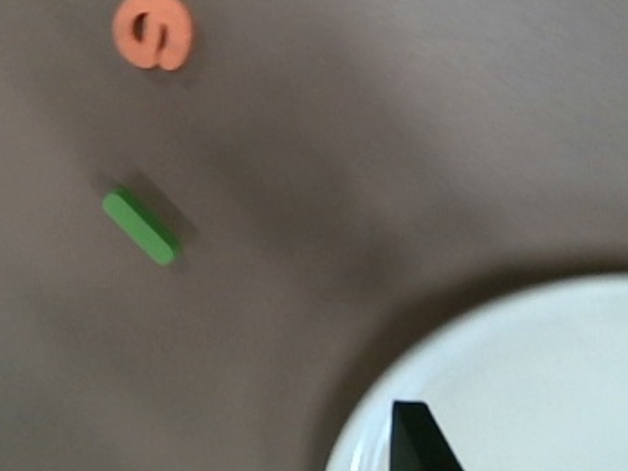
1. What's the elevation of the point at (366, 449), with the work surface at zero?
1.6 centimetres
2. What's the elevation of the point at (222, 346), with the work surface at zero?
0.0 centimetres
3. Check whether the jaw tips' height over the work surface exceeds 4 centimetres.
yes
